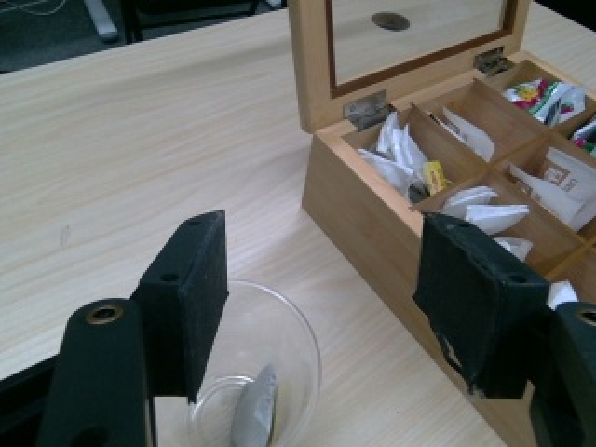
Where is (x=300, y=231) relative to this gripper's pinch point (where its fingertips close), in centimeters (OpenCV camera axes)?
(-0.6, -0.1, 19.0)

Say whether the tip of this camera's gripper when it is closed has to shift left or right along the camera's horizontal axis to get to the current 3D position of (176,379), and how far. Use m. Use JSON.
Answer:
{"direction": "left", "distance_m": 0.030}

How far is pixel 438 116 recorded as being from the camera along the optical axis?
12.32 inches

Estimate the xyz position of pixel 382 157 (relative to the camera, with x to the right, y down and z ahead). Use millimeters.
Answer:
(55, -43, 263)

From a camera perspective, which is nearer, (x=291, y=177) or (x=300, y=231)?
(x=300, y=231)

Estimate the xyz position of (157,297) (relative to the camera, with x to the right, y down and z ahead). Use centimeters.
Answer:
(-2.5, 1.3, 7.1)

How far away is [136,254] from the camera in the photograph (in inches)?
10.99

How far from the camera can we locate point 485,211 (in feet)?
0.781

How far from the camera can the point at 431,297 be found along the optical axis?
0.316ft

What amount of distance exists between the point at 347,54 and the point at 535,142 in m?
0.143

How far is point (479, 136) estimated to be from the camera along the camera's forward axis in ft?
0.974

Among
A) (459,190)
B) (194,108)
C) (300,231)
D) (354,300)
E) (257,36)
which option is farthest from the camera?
(257,36)

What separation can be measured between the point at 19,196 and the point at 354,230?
0.251 metres

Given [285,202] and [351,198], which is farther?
[285,202]

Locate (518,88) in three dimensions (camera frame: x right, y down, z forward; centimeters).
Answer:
(18.8, -11.5, 34.5)

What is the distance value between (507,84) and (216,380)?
332mm

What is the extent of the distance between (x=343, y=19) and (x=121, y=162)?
0.674ft

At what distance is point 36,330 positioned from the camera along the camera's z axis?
0.241 m

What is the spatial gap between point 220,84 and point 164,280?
37.1 cm

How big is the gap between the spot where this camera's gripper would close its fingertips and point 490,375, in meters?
0.052

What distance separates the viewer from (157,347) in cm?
7.3

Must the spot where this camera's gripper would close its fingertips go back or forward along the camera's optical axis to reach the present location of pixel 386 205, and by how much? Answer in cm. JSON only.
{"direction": "forward", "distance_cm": 11.7}

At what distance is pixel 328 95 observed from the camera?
25.8 cm

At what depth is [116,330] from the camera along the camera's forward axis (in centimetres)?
6.4

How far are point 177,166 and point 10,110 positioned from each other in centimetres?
16.9

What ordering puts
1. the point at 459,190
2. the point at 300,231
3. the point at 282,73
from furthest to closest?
1. the point at 282,73
2. the point at 300,231
3. the point at 459,190
